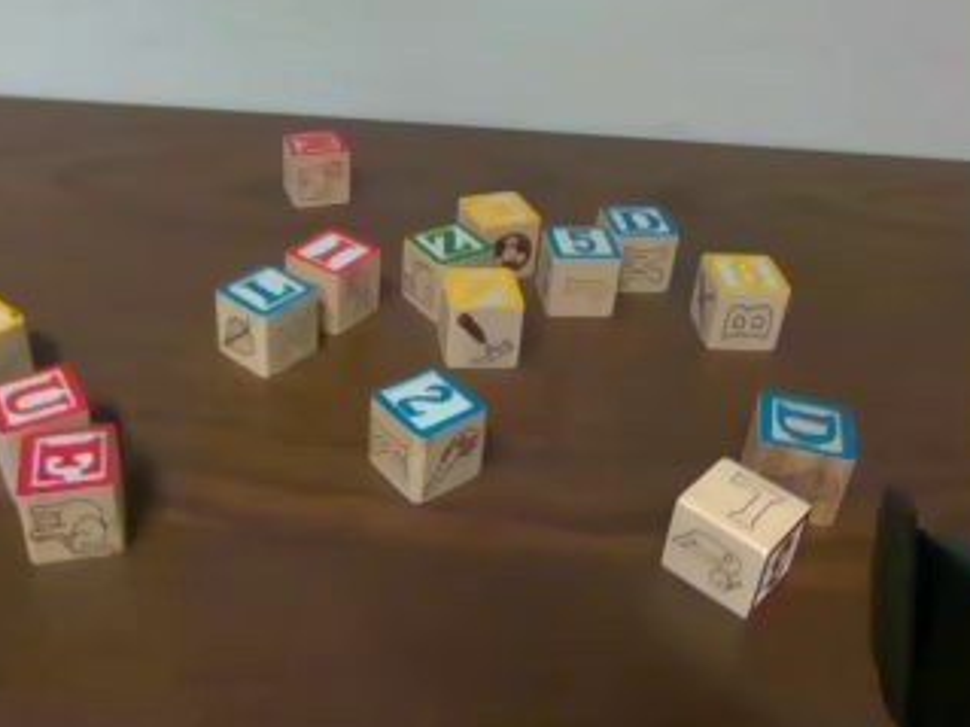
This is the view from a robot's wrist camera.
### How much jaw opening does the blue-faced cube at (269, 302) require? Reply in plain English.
Just about 0.040 meters.

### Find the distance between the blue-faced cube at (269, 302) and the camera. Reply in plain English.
Estimated at 0.387 meters.

